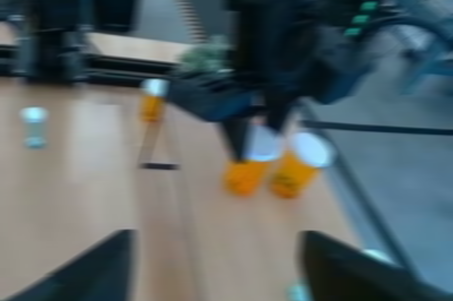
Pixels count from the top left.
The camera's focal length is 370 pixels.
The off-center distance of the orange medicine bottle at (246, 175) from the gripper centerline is 5.9 centimeters right.
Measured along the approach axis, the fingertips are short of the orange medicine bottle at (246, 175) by 27.3 centimeters.
